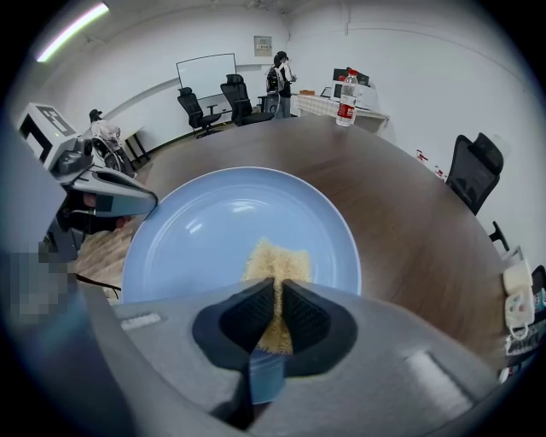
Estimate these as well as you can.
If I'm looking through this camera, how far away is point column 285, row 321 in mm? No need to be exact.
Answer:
Approximately 99 millimeters.
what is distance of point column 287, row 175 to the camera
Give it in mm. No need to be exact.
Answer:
Approximately 167 millimeters.
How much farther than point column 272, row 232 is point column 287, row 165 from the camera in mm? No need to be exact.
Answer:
Approximately 99 millimeters.
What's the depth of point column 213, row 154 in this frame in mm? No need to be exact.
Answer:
Approximately 294 millimeters.
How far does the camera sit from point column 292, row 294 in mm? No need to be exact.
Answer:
Approximately 90 millimeters.
